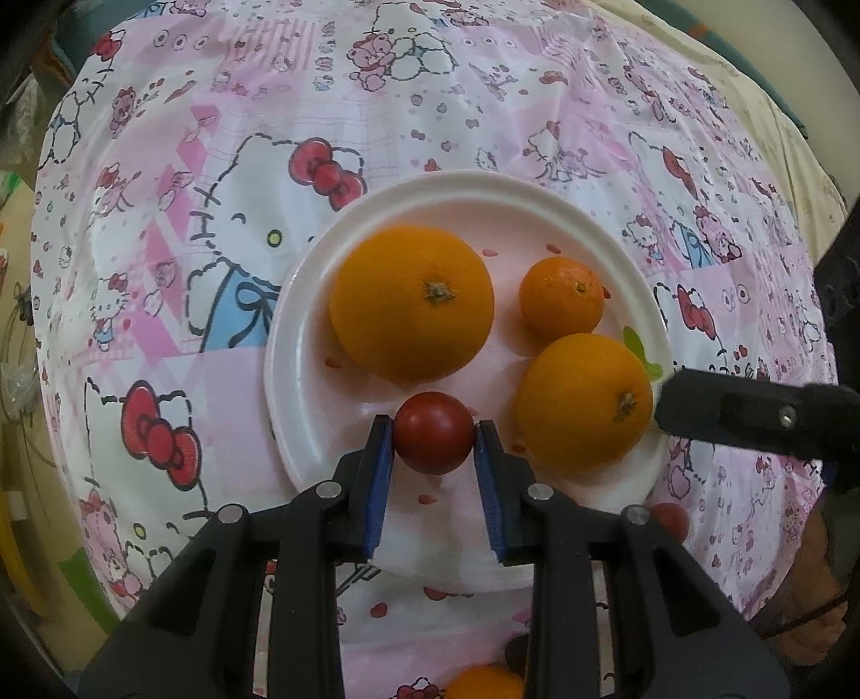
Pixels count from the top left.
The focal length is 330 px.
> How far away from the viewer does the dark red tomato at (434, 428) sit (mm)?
109 mm from the camera.
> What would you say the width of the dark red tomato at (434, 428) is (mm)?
Approximately 29 mm.
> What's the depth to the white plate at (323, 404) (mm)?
127 mm.
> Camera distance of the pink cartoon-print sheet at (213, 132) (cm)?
13.8 cm.
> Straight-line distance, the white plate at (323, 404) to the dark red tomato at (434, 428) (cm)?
Approximately 4.9 cm.
